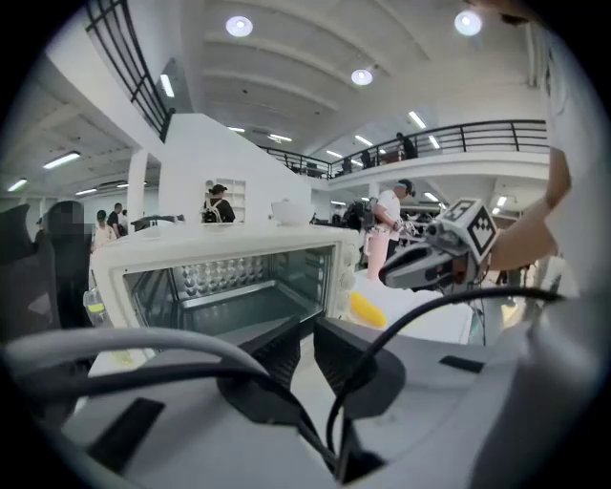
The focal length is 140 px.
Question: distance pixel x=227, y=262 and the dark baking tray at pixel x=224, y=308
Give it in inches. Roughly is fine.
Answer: 5

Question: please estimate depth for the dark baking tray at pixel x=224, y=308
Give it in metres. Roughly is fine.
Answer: 0.32

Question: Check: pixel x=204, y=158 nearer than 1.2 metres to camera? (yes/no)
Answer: no

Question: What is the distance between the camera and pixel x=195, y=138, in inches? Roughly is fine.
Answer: 96

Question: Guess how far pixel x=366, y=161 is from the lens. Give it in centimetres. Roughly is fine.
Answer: 441

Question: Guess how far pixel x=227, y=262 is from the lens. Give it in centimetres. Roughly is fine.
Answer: 38

